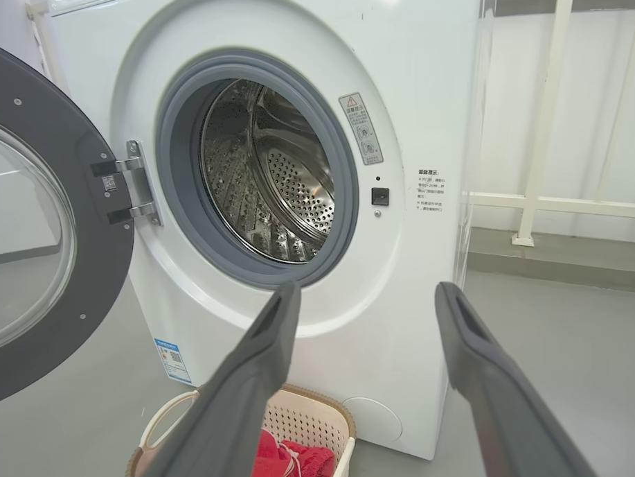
Q1. Estimate how far from the lens point (488, 149) is. Answer in cm.
A1. 118.4 centimetres

Q2. How far is point (467, 339) away from the pale railing seen at (604, 206) in cm?
A2. 135.8 centimetres

Q3. Does the camera see the pale railing seen at (604, 206) from a shorter distance than point (467, 339)? Yes or no?
A3. no

Q4. Point (523, 353) is further than point (125, 57) by how much in cm?
A4. 26.6 centimetres

Q5. camera distance: point (124, 218) less than point (593, 178)? Yes or no?
A5. yes

Q6. What's the depth of point (158, 111) in this frame in cm?
A6. 53.9 centimetres

Q7. Compute the norm of the vector from point (124, 218) to point (158, 111). Answer in cm.
A7. 17.6 centimetres

